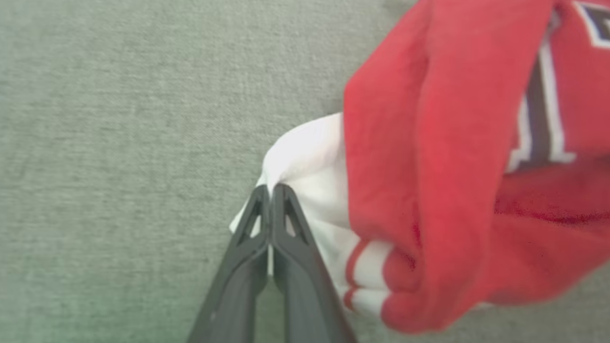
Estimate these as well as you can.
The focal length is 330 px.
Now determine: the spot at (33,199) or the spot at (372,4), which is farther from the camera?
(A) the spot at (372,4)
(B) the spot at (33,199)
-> A
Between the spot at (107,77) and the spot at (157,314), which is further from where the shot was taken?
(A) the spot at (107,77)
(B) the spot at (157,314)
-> A
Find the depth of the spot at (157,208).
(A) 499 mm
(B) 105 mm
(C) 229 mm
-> B
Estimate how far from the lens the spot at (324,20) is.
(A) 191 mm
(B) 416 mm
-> A
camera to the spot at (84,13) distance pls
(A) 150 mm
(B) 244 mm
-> A
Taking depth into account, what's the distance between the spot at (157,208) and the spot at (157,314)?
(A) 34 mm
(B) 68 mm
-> A
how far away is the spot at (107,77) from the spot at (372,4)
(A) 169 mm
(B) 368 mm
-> A
